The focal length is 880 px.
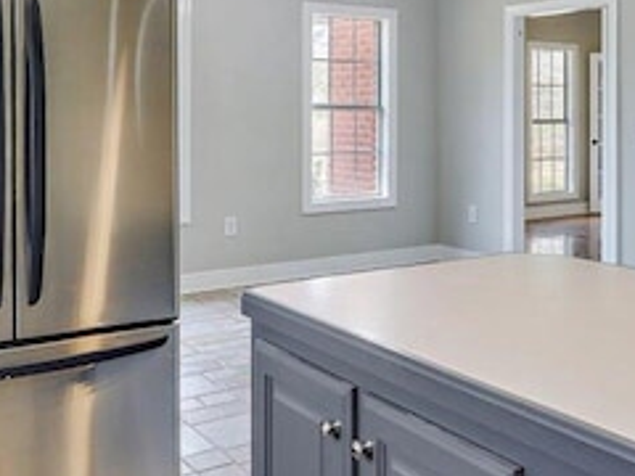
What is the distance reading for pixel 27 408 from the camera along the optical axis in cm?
250

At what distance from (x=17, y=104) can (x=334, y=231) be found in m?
4.69

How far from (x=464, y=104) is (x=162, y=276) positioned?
4946 mm

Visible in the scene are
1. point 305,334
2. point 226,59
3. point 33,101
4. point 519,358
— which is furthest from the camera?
point 226,59

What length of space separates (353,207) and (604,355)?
5.64 meters

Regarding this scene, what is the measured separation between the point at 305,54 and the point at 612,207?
2526 mm

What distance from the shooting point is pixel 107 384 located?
259 centimetres

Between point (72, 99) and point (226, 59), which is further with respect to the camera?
point (226, 59)

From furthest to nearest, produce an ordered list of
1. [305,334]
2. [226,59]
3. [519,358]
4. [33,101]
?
[226,59], [33,101], [305,334], [519,358]

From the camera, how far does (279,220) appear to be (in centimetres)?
666

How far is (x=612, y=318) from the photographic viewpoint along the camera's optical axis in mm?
1646

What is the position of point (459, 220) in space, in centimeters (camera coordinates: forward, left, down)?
(731, -119, -16)

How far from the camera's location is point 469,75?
7024mm

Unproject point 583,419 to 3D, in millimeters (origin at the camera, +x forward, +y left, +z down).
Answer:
(1137, -343, 229)

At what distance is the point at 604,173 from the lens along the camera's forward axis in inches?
234

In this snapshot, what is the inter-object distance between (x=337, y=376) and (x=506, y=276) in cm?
63

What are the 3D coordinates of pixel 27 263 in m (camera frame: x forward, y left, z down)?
(2.43, 0.75, 0.06)

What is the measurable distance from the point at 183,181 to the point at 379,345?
483 centimetres

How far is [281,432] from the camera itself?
1826mm

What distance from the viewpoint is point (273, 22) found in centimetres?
645

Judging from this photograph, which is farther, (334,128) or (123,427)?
(334,128)

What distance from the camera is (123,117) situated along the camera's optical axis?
8.27ft

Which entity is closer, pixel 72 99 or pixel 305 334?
pixel 305 334
